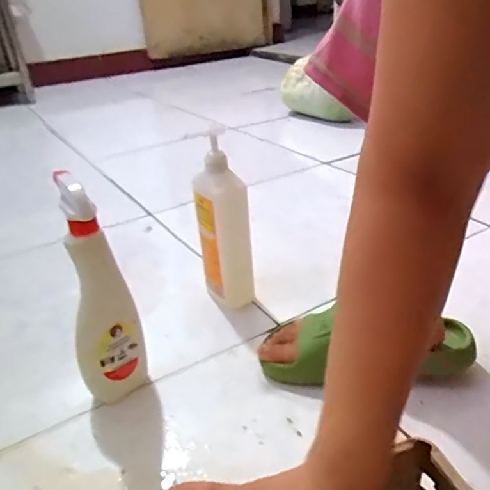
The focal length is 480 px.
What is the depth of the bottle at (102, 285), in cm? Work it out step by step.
Endpoints: (73, 177), (105, 403)
Actual span ~ 25.1 cm
Span in pixels = sqrt((105 - 73)**2 + (403 - 177)**2) = 228 px
Distance from the camera = focal length * actual span / span in pixels = 480 * 25.1 / 228 = 52.8 cm
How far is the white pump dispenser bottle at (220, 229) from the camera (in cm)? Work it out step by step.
Endpoints: (212, 128), (234, 308)
Actual span ~ 25.9 cm
Span in pixels = sqrt((234 - 212)**2 + (308 - 128)**2) = 181 px
Distance from the camera = focal length * actual span / span in pixels = 480 * 25.9 / 181 = 68.7 cm
